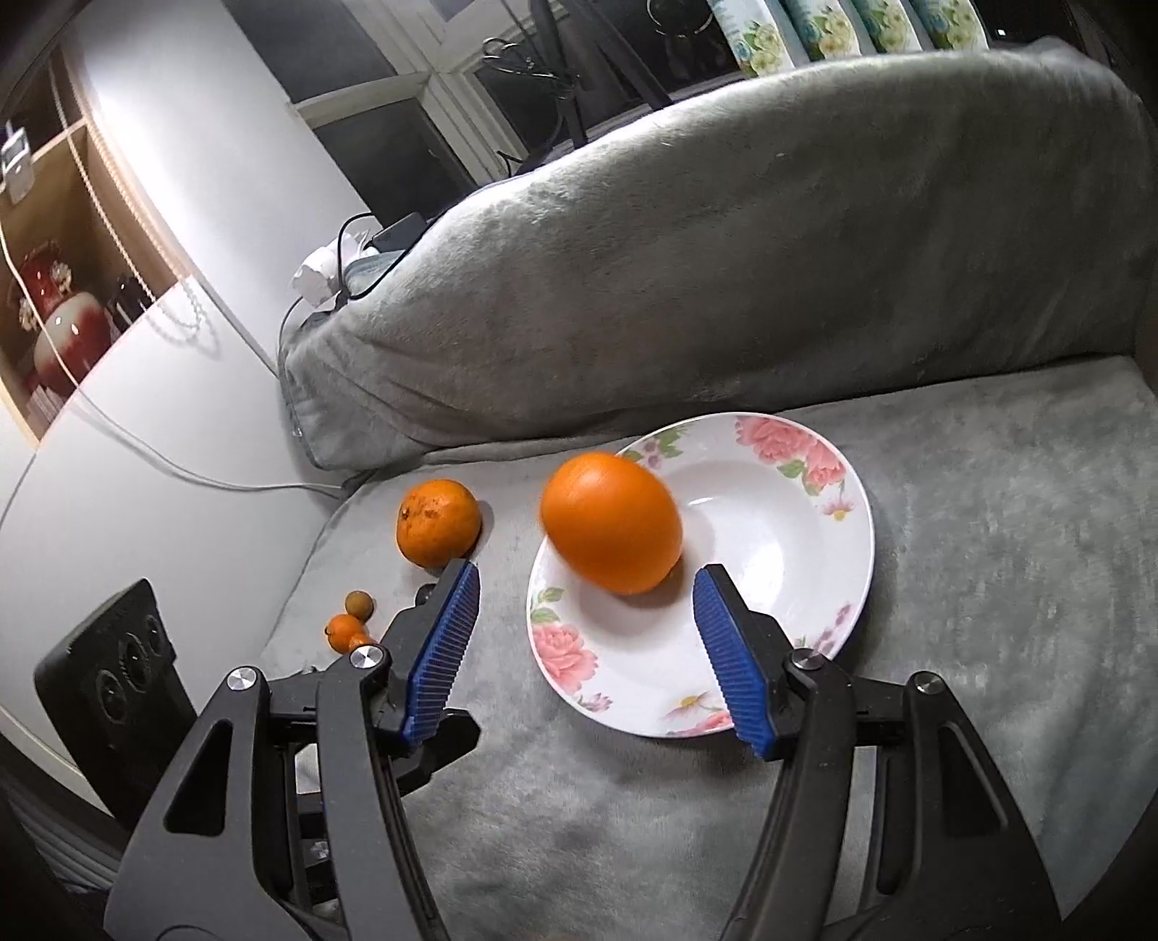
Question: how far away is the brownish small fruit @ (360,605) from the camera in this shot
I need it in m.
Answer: approximately 0.34 meters

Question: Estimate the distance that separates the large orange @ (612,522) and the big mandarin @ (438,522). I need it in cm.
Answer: approximately 17 centimeters

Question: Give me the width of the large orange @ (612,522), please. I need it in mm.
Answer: approximately 75 millimeters

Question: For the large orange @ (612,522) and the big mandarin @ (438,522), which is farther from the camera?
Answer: the big mandarin

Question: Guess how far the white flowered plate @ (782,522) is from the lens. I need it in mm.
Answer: approximately 208 millimeters

